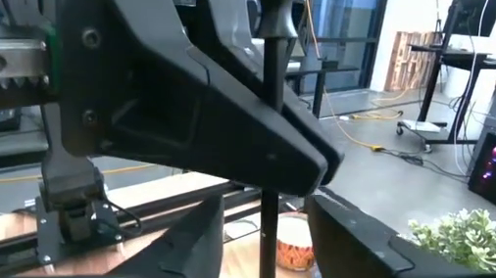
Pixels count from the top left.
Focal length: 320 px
<question>fingertips—the orange patterned bowl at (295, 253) distance?</question>
<answer>Roughly 217 millimeters.</answer>
<question>In gripper terms, how much left/right and up/down until the tool tip points at the plant?</question>
<answer>Needs 200 millimeters right and 114 millimeters down to point at the plant.</answer>
<question>Along the gripper's forward direction, how far do the fingertips have left to the plant?</question>
<answer>Roughly 129 millimeters.</answer>
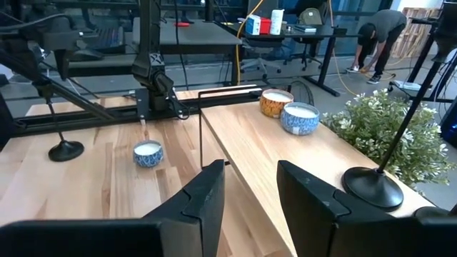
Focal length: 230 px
<question>fingertips—the plant distance?</question>
<answer>Roughly 317 millimeters.</answer>
<question>Along the gripper's forward direction, how far do the fingertips have left to the blue patterned bowl at (300, 113)?</question>
<answer>Roughly 270 millimeters.</answer>
